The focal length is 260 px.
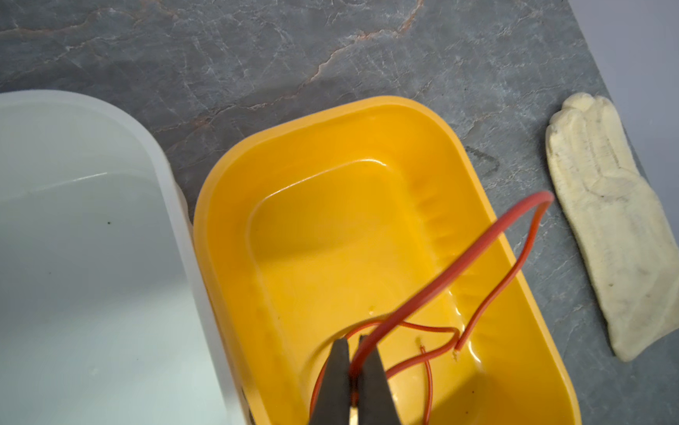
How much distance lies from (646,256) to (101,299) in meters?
0.482

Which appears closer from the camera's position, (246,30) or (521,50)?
(246,30)

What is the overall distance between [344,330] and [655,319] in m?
0.323

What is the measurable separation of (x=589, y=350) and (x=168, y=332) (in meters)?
0.356

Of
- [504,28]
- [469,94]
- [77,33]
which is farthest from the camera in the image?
[504,28]

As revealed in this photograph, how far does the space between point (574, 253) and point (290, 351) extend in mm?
286

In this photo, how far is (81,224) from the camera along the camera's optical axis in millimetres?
167

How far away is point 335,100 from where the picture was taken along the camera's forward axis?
0.741ft

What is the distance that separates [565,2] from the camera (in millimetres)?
326

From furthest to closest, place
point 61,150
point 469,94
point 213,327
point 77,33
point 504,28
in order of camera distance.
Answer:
point 504,28 > point 469,94 > point 77,33 > point 61,150 > point 213,327

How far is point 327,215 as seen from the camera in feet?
0.662

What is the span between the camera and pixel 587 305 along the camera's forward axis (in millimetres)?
252

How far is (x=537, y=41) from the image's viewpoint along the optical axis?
30.0 centimetres

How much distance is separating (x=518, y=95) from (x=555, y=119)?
0.147 ft

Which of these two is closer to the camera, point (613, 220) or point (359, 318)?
point (359, 318)

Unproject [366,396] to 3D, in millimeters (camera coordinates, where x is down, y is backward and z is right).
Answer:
(42, -66, 7)

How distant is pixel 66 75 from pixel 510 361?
14.25 inches

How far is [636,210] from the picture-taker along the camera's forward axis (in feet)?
0.895

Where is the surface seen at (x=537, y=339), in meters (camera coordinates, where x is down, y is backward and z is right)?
(0.074, -0.162, 0.124)

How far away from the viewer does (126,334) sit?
16.5 cm

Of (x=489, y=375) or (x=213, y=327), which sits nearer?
(x=213, y=327)

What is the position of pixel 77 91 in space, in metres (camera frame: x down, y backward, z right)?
(-0.077, -0.182, -0.179)

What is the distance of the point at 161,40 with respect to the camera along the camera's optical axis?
20.1 centimetres
